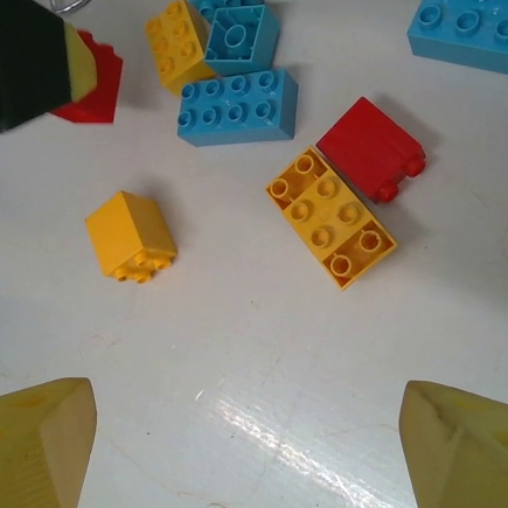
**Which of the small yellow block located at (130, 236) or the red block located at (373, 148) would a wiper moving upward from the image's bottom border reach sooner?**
The small yellow block

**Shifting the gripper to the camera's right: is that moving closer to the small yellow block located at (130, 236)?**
No

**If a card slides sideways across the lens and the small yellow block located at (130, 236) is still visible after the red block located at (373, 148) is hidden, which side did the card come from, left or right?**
Right

